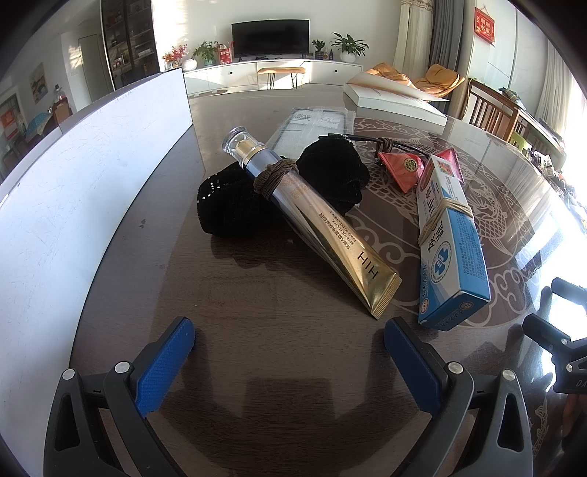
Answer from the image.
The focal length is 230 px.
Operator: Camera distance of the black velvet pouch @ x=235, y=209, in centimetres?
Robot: Roughly 13.8 centimetres.
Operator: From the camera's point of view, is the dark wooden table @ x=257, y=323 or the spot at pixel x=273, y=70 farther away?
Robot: That would be the spot at pixel x=273, y=70.
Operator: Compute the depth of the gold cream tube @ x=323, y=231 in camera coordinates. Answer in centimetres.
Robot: Approximately 12.6 centimetres.
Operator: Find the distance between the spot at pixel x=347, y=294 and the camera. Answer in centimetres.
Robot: Roughly 13.4 centimetres from the viewpoint.
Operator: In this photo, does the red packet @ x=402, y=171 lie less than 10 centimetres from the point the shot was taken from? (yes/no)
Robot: No
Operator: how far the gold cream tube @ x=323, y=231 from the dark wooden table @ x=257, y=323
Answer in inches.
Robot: About 2.5 inches apart.
